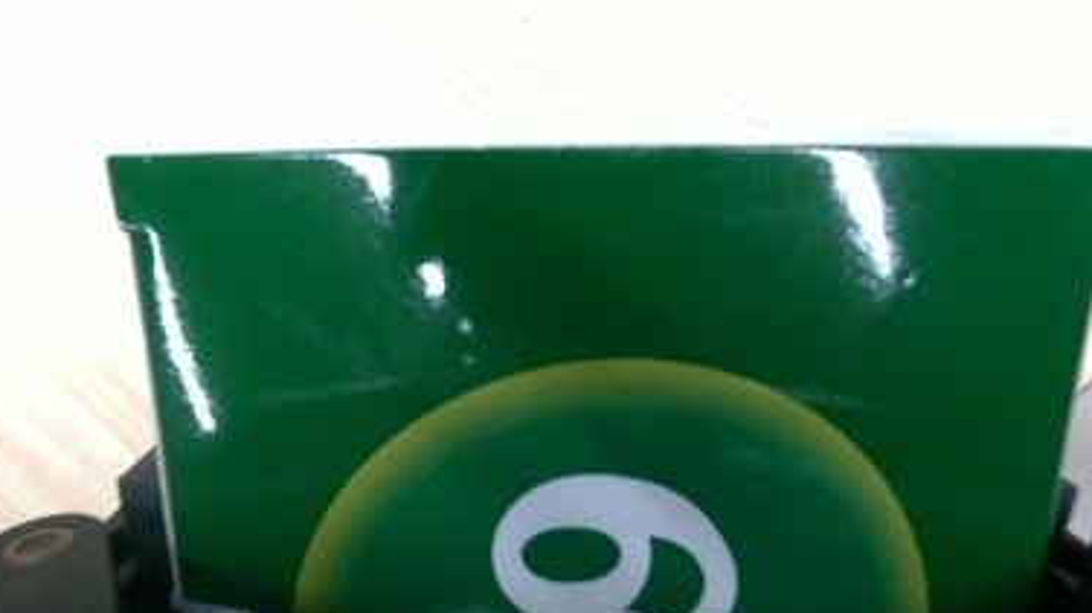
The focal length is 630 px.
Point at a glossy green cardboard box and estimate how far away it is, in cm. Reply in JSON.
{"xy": [614, 422], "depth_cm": 4.5}
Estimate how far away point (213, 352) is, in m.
0.046
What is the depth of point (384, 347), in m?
0.045
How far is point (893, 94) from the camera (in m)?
0.124
